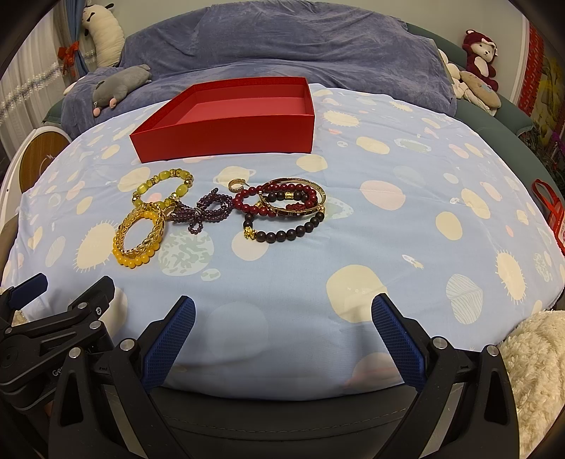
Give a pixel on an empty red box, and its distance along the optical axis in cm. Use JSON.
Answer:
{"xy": [226, 130], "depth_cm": 22.2}

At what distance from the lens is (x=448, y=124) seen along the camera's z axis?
37.9 cm

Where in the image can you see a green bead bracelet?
(141, 188)

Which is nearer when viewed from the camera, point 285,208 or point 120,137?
point 285,208

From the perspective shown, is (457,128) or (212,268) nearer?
(212,268)

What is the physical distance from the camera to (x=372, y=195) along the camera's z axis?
20.2 centimetres

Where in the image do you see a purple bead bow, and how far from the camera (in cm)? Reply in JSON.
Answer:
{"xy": [204, 211], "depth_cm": 18.1}

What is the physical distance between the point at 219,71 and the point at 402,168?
1046 millimetres

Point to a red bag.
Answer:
(553, 210)

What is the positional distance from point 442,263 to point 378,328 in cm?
10.5

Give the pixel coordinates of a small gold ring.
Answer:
(235,184)

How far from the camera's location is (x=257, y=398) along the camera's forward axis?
108 mm

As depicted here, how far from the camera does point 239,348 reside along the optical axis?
0.121m

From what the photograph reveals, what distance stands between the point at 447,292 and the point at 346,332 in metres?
0.094

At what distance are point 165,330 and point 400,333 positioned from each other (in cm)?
10.1

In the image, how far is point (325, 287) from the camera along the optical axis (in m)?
0.146

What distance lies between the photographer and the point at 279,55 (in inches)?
36.44

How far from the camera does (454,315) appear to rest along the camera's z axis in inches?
4.90

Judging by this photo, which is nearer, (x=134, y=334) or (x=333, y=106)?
(x=134, y=334)

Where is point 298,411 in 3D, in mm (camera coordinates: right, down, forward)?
(9, 107, 102)

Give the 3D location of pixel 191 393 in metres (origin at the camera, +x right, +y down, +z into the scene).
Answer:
(-0.060, 0.102, 0.108)

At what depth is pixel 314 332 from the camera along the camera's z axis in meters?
0.127

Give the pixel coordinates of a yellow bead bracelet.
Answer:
(136, 255)
